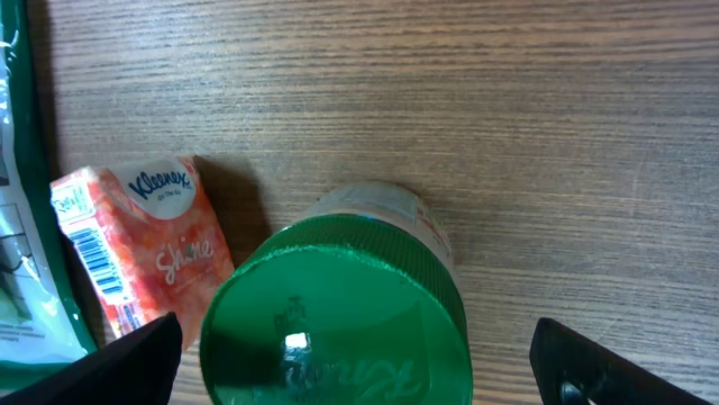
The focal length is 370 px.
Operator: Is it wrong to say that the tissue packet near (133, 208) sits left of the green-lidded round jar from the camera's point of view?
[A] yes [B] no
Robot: B
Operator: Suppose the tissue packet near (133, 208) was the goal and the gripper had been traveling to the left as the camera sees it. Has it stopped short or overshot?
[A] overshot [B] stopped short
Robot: B
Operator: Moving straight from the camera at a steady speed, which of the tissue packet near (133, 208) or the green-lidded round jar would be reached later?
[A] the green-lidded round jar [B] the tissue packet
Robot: B
